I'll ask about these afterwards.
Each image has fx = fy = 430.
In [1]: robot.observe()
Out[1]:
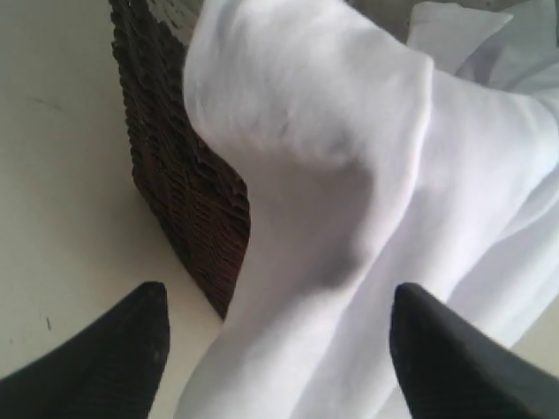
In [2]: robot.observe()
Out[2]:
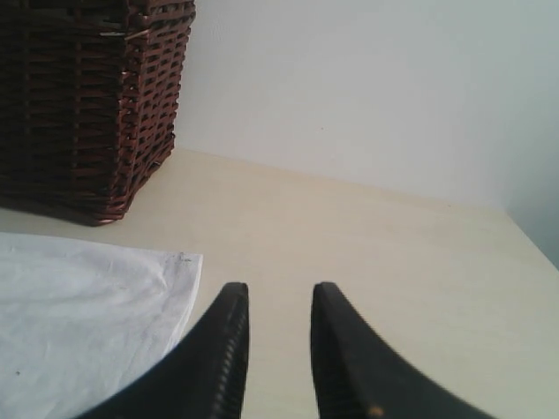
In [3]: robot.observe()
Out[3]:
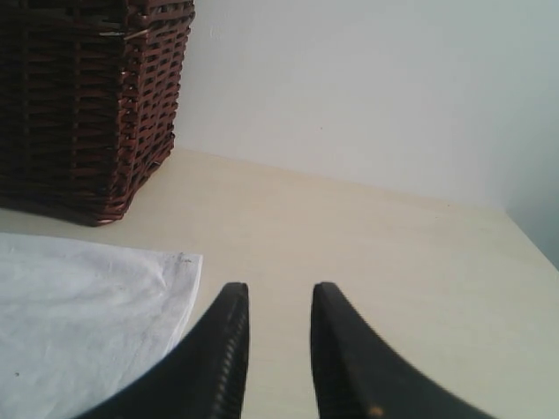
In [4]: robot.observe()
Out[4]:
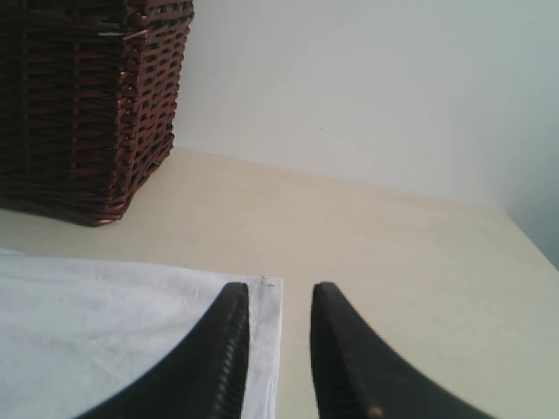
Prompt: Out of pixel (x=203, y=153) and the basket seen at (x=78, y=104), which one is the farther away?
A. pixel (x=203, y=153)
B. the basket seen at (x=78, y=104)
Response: A

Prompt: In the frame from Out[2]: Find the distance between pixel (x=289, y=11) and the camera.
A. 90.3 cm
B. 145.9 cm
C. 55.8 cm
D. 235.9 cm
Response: C

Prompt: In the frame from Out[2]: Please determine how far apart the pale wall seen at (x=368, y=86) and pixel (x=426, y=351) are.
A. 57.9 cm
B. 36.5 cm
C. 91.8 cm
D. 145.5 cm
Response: B

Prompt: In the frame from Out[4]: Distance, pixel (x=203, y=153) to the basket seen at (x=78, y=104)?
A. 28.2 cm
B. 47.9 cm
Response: A

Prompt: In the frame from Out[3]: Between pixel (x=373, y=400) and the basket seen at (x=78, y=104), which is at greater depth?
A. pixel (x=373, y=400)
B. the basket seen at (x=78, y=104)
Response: B

